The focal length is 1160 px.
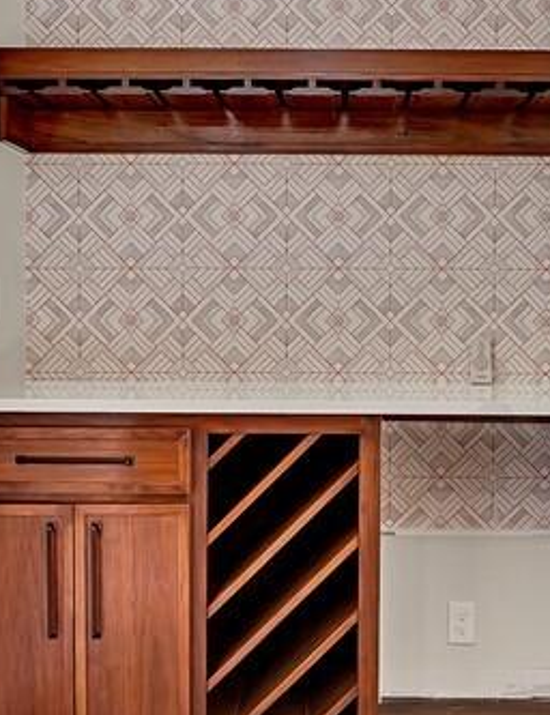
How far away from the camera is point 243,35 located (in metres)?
3.36

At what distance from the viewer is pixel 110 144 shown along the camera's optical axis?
3.34 meters

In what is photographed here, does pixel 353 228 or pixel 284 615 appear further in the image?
pixel 353 228

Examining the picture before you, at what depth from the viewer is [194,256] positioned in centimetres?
336

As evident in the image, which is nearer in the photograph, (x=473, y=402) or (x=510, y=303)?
(x=473, y=402)

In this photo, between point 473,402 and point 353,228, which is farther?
point 353,228

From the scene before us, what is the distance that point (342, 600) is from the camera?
2.91 meters

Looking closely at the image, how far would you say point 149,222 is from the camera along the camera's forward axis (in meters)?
3.37

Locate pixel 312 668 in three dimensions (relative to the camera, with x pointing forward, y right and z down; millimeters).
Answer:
(2876, 94, 780)

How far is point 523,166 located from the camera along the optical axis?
3324 millimetres

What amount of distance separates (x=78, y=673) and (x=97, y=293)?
113 centimetres

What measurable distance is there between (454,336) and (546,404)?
71 centimetres

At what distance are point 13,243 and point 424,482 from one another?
4.38 feet

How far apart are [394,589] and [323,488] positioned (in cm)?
71

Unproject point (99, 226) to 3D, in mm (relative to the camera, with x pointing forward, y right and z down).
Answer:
(3376, -499, -373)

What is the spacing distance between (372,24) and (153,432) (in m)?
1.40

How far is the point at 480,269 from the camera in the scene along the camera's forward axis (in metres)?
3.33

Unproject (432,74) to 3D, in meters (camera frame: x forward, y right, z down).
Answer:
(2.98, 0.40, -0.72)

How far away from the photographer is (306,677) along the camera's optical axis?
2.97 metres

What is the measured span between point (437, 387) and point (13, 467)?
1.24 m

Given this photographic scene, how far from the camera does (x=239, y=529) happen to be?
9.72ft
